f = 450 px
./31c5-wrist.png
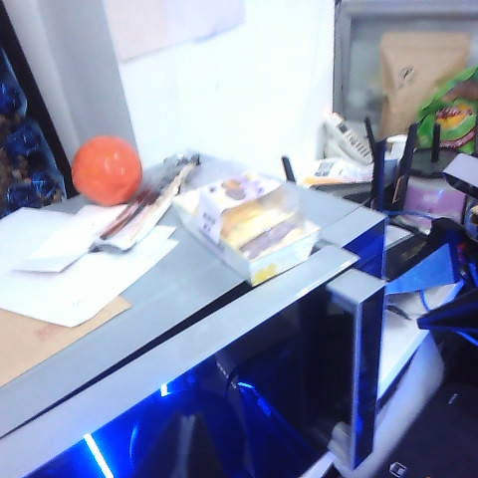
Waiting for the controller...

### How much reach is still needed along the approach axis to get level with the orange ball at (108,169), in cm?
39.5 cm

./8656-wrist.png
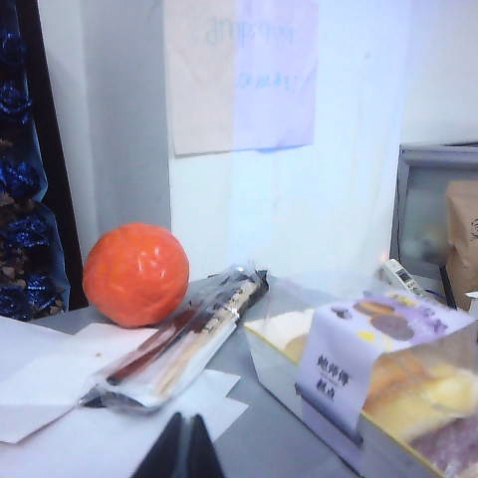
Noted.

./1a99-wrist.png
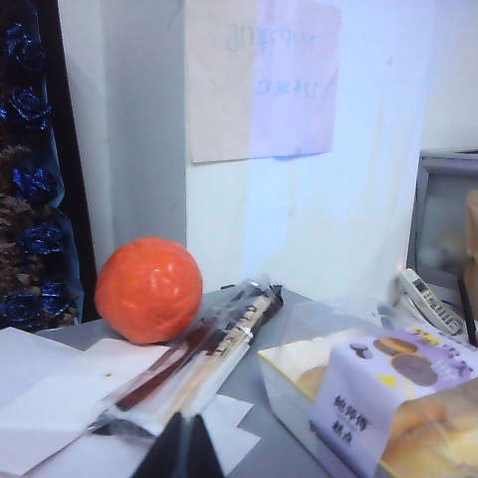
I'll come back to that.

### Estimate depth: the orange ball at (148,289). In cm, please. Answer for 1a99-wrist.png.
30.2 cm

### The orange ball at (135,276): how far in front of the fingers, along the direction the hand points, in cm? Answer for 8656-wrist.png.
19.1 cm

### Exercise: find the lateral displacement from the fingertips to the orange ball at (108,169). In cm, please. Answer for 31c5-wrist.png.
left by 12.7 cm

